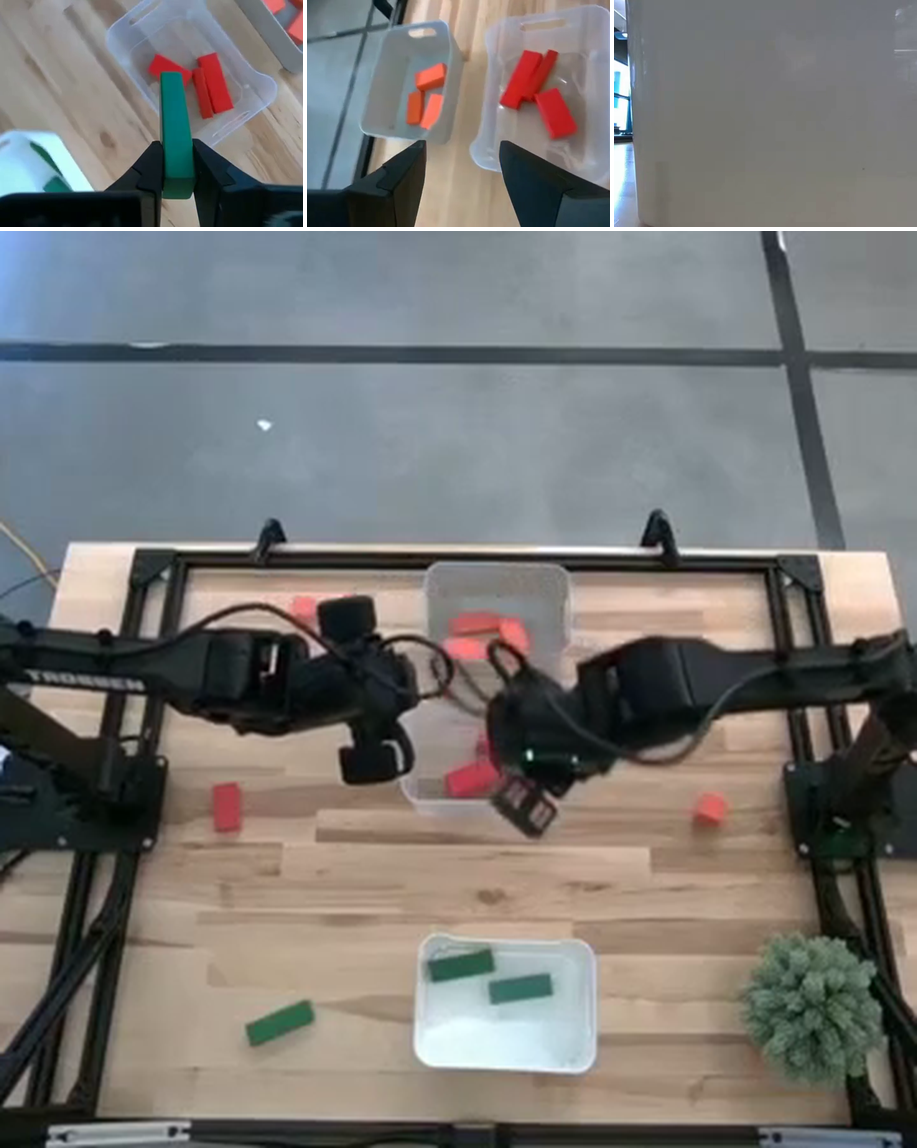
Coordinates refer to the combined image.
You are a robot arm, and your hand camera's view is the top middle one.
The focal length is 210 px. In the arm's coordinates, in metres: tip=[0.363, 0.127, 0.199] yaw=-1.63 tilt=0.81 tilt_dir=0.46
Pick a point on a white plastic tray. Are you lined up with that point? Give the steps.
White plastic tray: pixel (386, 94)
Where the gripper would land if lowered vertically: (525, 172)
Error right in the picture ≈ -0.223 m
Error up in the picture ≈ 0.144 m
Picture right, in the arm's axes = (cos(yaw), sin(yaw)) = (cos(-1.63), sin(-1.63)) = (-0.059, -0.998)
Picture up, in the arm's axes = (-sin(yaw), cos(yaw)) = (0.998, -0.059)
Move = error right * picture right + error up * picture up = -0.223 * (-0.059, -0.998) + 0.144 * (0.998, -0.059) = (0.157, 0.214) m
Goal = tip + move = (0.363, 0.127) + (0.157, 0.214) = (0.520, 0.341) m
Length of the move = sqrt(0.157^2 + 0.214^2) = 0.265 m
Lined up (within 0.02 m)? 0.265 >= 0.02, so no
